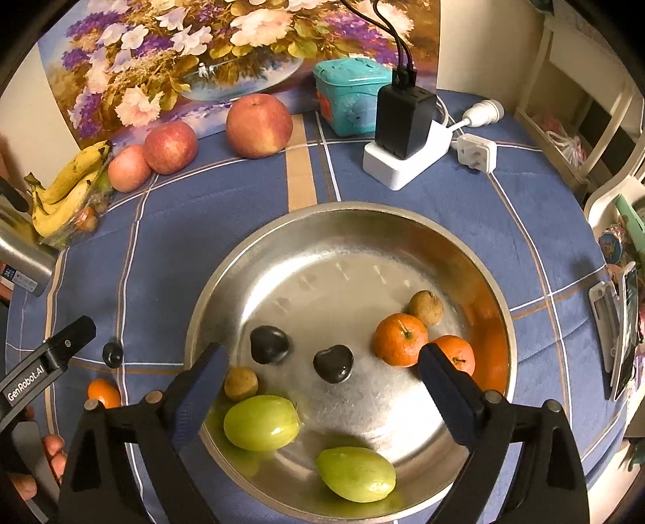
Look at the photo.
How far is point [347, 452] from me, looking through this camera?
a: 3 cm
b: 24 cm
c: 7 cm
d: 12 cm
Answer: d
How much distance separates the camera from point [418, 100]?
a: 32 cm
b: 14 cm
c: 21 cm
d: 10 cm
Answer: b
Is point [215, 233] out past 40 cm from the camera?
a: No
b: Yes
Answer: a
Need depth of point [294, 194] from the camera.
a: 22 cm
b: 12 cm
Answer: a
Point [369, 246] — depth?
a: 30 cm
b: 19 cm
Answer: b
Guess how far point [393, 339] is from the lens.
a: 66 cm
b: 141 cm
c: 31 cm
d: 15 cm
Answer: d
